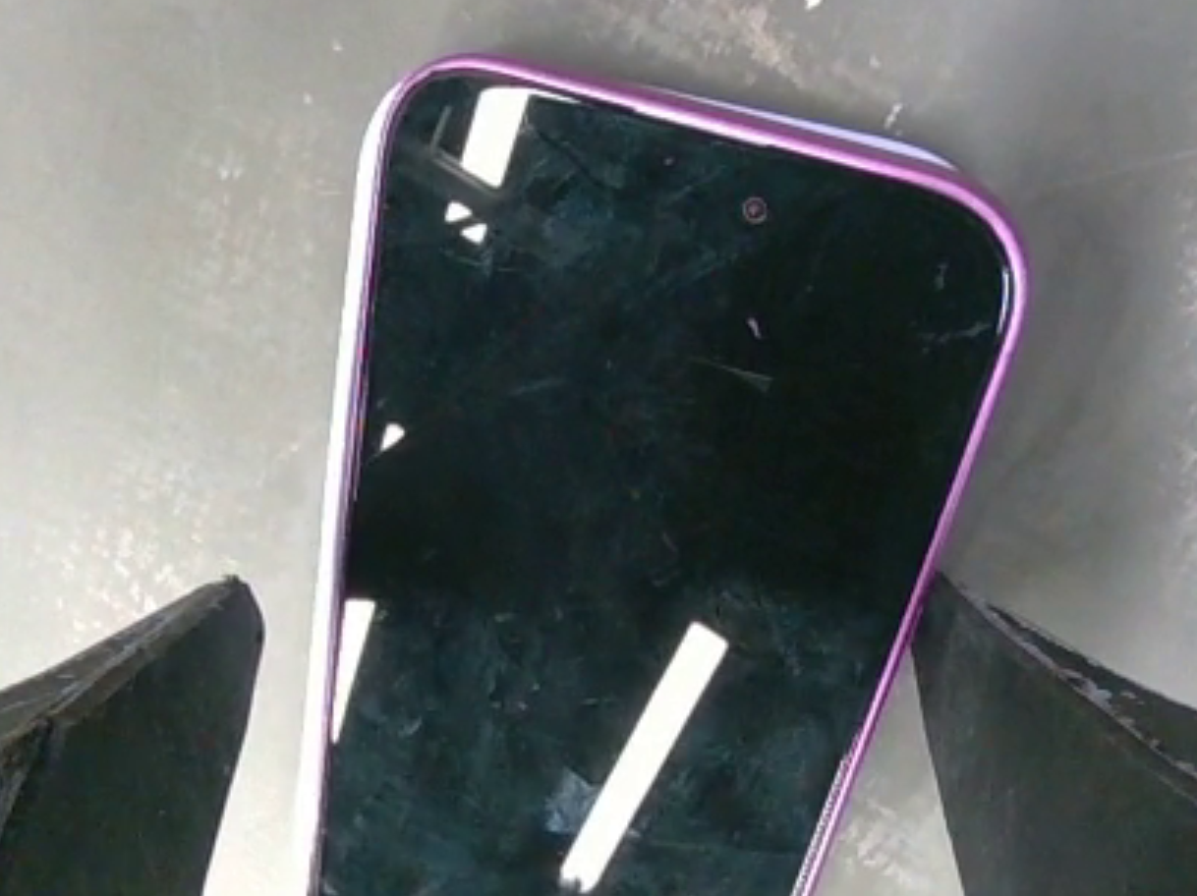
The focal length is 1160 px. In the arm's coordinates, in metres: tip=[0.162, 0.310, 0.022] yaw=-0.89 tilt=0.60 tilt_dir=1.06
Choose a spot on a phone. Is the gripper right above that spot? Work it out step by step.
Phone: pixel (679, 346)
Going straight down, the gripper lands at: (586, 608)
Offset right in the picture ≈ 0.011 m
Offset up in the picture ≈ 0.036 m
Picture right, in the arm's axes = (cos(yaw), sin(yaw)) = (cos(-0.89), sin(-0.89)) = (0.629, -0.777)
Picture up, in the arm's axes = (-sin(yaw), cos(yaw)) = (0.777, 0.629)
Move = offset right * picture right + offset up * picture up = 0.011 * (0.629, -0.777) + 0.036 * (0.777, 0.629) = (0.035, 0.014) m
Goal = tip + move = (0.162, 0.310) + (0.035, 0.014) = (0.197, 0.324) m
Distance to move = sqrt(0.035^2 + 0.014^2) = 0.038 m
Lined up (within 0.02 m)? 0.038 >= 0.02, so no
